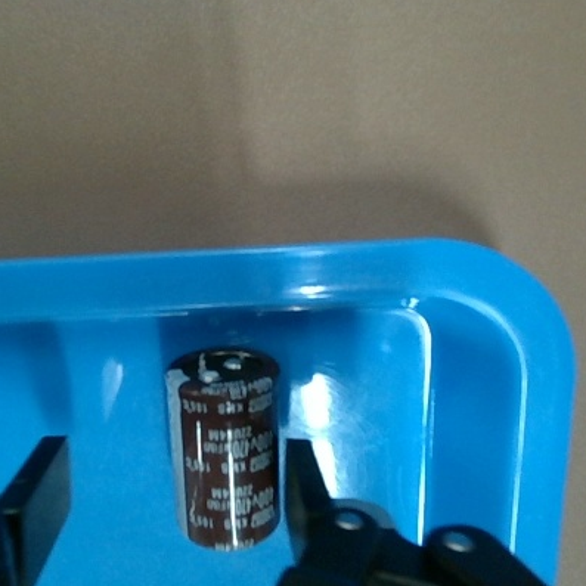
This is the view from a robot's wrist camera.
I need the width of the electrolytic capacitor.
2.7 centimeters

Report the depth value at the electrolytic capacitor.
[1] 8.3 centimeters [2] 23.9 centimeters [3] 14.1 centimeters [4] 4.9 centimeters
[3] 14.1 centimeters

